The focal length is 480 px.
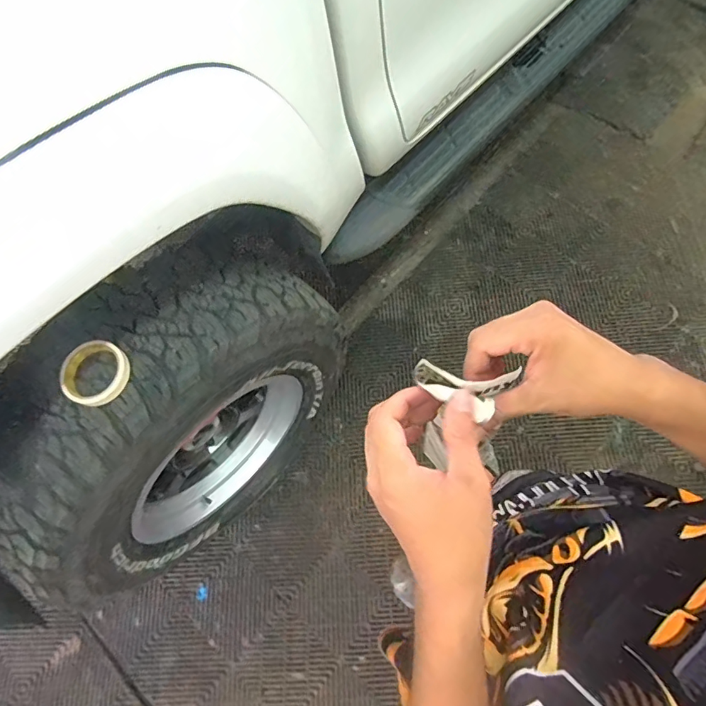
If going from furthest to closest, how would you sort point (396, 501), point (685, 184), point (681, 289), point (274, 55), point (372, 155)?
point (685, 184) > point (681, 289) > point (372, 155) > point (274, 55) > point (396, 501)

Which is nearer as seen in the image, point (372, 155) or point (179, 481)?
point (372, 155)

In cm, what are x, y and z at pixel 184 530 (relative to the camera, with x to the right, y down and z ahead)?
(-37.9, 39.8, 107.9)

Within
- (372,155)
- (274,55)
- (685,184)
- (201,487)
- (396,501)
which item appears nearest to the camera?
(396,501)

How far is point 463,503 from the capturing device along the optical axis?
0.305 metres

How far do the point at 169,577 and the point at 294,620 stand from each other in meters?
0.359

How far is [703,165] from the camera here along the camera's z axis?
64.40 inches

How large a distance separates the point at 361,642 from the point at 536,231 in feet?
4.482

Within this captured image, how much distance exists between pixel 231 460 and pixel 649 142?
1745 millimetres

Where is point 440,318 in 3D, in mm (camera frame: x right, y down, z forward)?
(286, -113, 1577)

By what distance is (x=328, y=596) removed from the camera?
4.230 feet

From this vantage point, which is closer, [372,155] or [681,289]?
[372,155]

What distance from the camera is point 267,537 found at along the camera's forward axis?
135.7 centimetres

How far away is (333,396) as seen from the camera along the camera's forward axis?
4.837 ft

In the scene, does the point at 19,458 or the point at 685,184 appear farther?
the point at 685,184

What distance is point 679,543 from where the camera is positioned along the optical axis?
1.059ft

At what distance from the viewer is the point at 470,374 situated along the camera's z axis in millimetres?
359

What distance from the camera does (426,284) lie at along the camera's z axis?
1619 millimetres

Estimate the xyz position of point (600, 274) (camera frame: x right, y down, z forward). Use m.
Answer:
(0.805, -0.255, 1.563)

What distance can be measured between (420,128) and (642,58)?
1274mm

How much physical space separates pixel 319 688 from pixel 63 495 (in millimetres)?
863

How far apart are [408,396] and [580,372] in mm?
120

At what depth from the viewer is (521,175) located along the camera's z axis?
69.32 inches
